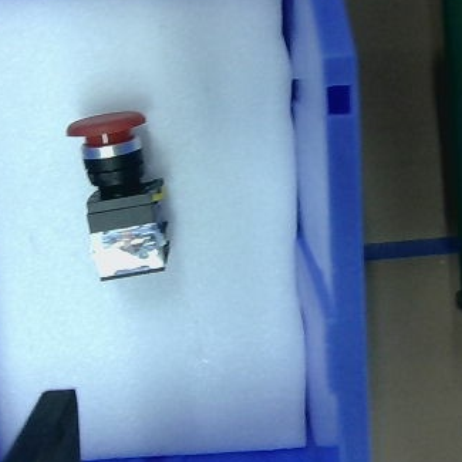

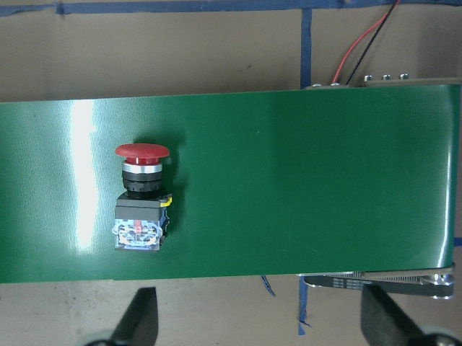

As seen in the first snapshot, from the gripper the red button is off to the left.
